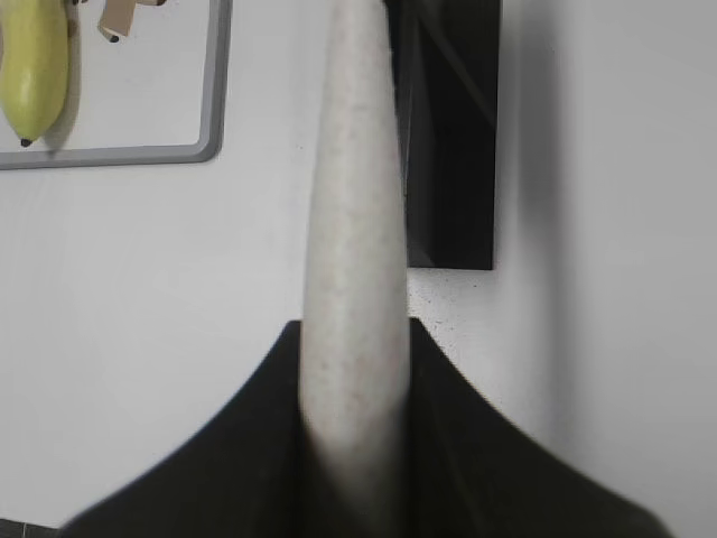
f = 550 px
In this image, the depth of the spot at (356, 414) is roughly 8 centimetres.
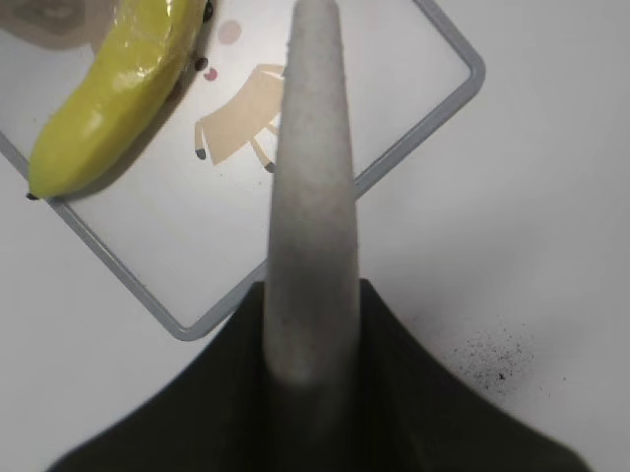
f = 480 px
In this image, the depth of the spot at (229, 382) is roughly 8 centimetres.
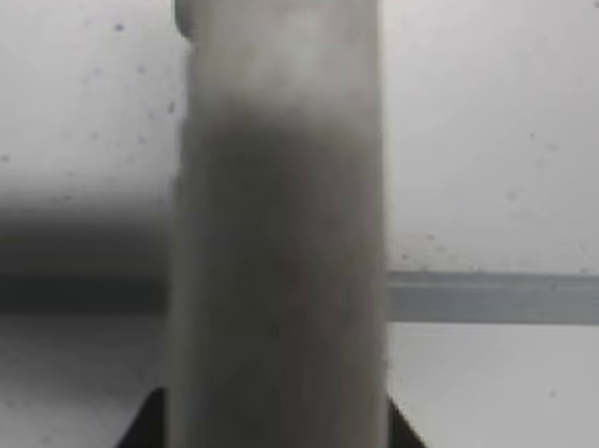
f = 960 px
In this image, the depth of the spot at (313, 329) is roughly 8 centimetres.
